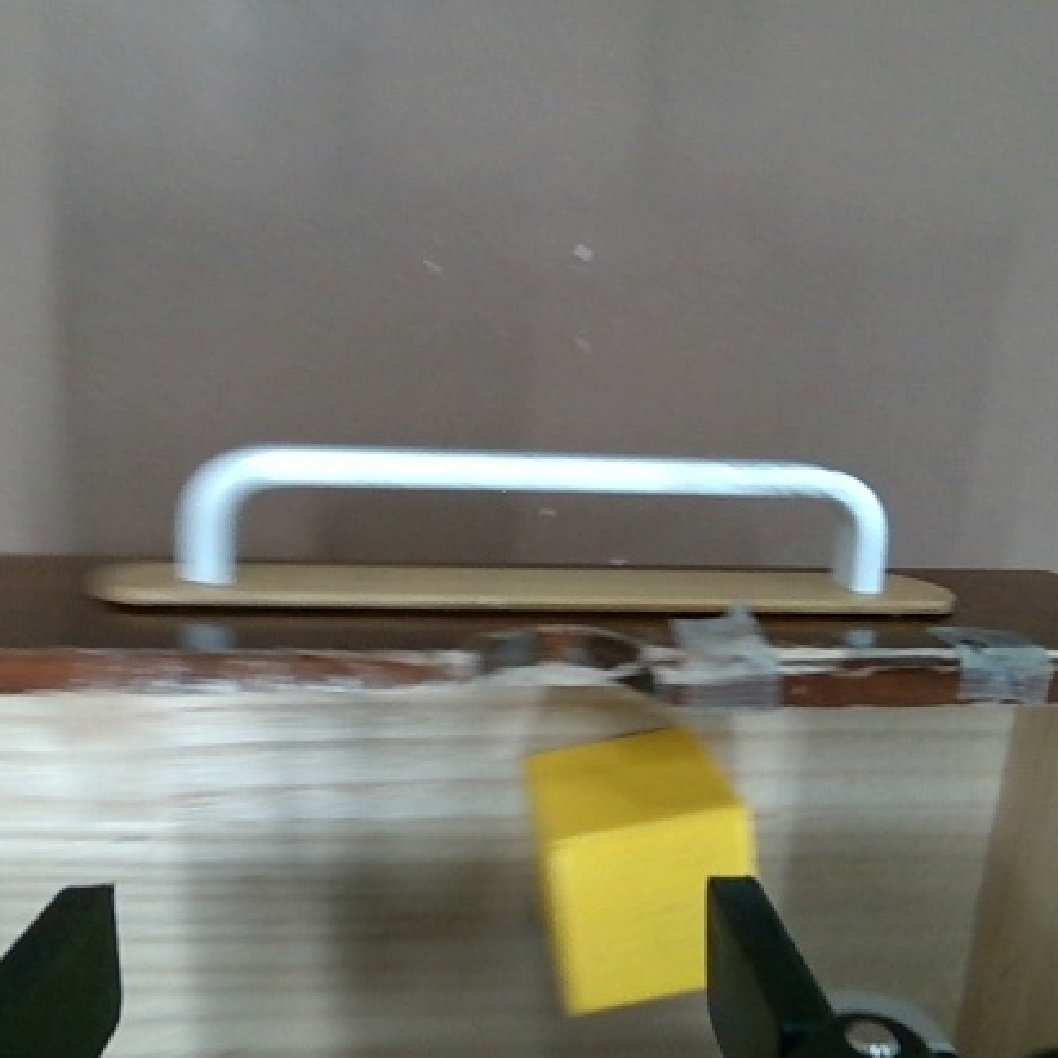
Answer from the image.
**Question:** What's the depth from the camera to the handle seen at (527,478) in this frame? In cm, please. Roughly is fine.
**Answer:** 23 centimeters

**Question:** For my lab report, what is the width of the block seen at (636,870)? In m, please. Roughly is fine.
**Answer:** 0.05 meters

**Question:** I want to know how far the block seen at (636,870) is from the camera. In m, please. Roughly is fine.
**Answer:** 0.23 meters

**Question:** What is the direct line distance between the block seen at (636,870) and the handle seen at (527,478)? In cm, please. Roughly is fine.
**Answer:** 9 centimeters

